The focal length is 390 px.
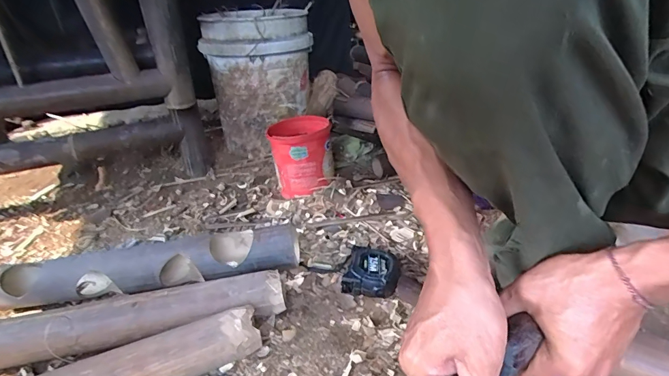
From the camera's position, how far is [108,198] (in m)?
0.954

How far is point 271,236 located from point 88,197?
2.112 feet

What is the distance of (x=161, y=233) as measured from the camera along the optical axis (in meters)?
0.795

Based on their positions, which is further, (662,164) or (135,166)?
(135,166)

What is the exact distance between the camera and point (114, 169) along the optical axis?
3.692 ft

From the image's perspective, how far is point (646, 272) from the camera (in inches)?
9.91

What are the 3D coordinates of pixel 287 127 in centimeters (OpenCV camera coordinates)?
(-10.3, -13.4, 87.1)

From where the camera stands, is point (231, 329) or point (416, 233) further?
point (416, 233)

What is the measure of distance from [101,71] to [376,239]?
26.11 inches

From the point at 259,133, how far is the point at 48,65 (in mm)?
488

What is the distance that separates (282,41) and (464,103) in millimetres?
908

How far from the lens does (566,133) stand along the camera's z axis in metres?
0.201

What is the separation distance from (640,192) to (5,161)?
3.501ft

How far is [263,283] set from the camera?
1.735ft

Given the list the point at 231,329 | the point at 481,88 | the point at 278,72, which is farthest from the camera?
the point at 278,72

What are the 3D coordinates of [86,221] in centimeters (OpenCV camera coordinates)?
(-54.2, 7.2, 86.0)

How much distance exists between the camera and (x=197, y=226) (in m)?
0.807

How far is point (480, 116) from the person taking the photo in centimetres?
18.8

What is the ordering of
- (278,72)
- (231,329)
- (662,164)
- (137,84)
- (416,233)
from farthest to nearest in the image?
1. (278,72)
2. (137,84)
3. (416,233)
4. (231,329)
5. (662,164)

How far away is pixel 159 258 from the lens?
0.596 m

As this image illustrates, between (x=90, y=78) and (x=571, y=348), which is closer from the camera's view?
(x=571, y=348)

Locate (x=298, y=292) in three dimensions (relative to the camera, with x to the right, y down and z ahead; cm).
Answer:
(-5.5, 16.0, 60.1)

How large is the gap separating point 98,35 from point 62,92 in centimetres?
13.9
